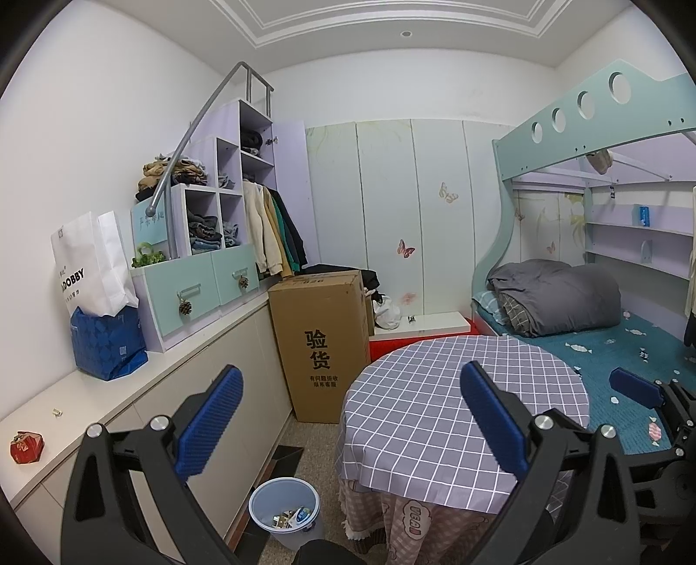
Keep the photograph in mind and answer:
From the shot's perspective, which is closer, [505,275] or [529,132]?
[529,132]

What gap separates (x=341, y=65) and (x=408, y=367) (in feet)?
7.239

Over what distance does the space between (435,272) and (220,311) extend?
4.739 feet

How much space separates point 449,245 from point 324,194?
964mm

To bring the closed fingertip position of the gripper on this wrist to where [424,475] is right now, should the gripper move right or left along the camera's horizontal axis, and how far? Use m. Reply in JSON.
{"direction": "right", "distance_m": 0.114}

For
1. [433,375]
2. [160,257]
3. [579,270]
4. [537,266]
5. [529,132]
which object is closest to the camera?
[433,375]

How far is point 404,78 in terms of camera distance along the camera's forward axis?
1546 mm

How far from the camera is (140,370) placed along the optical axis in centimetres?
59.3

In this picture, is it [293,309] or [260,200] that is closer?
[293,309]

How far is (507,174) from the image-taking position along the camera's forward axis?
4.855 feet

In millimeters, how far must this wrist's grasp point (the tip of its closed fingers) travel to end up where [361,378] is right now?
547

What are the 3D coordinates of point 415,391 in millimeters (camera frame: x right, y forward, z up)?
(147, 558, -227)

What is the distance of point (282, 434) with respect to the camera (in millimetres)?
1304

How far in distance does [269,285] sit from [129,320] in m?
0.955

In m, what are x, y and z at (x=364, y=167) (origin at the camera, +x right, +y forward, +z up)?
(0.099, 1.749, 0.873)

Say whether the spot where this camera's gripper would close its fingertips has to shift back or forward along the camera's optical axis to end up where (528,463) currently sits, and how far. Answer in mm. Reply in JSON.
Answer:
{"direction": "back", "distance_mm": 76}

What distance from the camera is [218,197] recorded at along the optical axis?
108.5 cm

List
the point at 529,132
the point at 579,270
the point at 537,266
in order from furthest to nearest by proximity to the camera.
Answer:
the point at 537,266, the point at 579,270, the point at 529,132

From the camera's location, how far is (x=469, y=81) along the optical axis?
1.467 meters

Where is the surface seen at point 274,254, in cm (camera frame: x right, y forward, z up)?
(-41.9, 142.4, 19.8)

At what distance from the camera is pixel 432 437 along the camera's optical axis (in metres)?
0.405

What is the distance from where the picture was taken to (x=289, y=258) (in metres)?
1.495

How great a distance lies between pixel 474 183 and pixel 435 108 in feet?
2.104

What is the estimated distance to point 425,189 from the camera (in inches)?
68.28

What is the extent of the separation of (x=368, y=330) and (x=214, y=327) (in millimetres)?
944

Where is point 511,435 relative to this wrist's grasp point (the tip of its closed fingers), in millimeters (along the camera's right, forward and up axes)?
(53, -64, -13)

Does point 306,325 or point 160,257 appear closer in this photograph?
point 160,257
